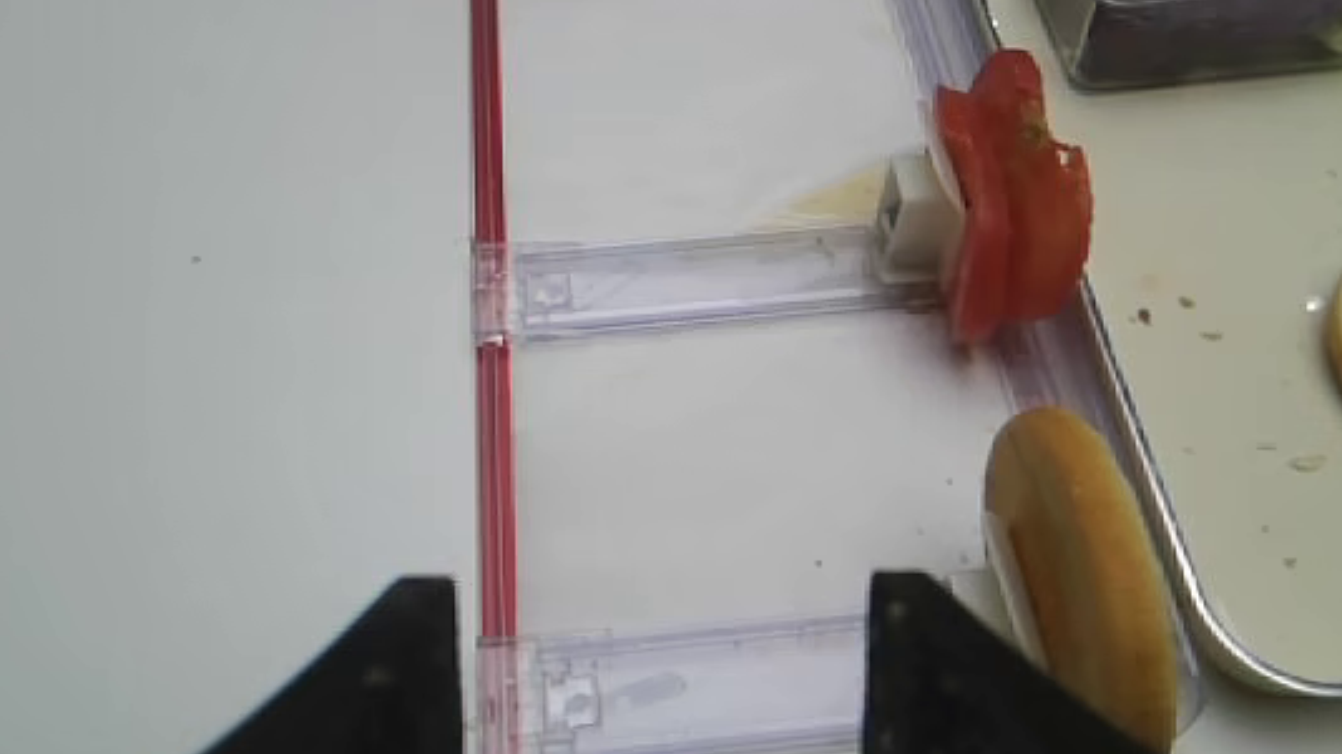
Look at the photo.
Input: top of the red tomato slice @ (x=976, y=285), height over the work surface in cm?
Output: 5.7 centimetres
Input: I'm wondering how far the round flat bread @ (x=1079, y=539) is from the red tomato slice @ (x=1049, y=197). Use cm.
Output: 12.5 centimetres
